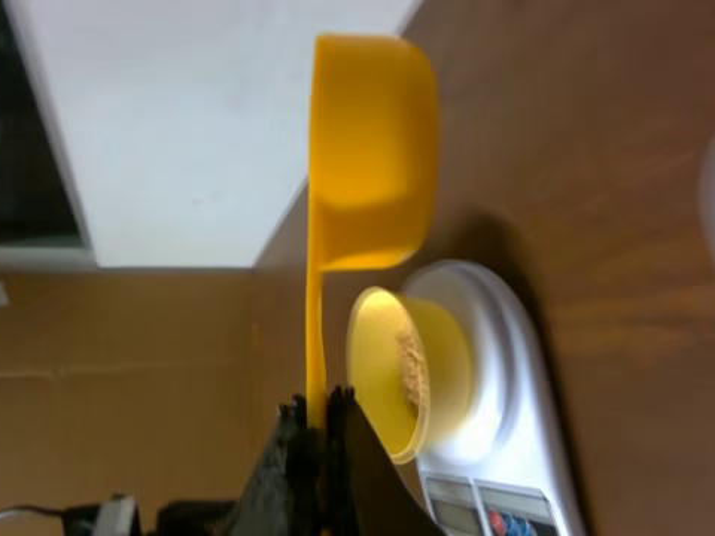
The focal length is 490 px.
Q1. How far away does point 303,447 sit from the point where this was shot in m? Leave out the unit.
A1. 0.078

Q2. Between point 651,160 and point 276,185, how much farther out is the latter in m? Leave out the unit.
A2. 0.517

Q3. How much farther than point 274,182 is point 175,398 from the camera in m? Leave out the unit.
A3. 0.229

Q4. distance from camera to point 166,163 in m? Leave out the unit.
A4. 0.676

